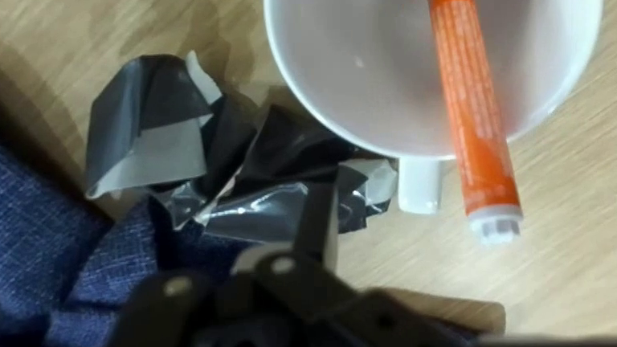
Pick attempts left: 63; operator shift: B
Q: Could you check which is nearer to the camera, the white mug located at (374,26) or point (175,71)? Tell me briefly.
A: The white mug located at (374,26), I think.
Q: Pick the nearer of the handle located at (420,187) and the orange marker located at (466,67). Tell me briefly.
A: The orange marker, I think.
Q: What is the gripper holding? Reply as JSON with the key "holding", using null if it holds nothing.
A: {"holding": null}
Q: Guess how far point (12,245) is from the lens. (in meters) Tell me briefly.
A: 0.299 m, roughly.
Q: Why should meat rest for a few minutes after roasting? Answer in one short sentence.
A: Resting helps the meat keep its juices when it is cut.
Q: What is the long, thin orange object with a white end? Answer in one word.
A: Marker
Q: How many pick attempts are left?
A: There are 63 pick attempts left.
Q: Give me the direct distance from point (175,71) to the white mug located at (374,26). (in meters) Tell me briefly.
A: About 0.086 m.
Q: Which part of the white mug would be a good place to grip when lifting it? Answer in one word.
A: Handle
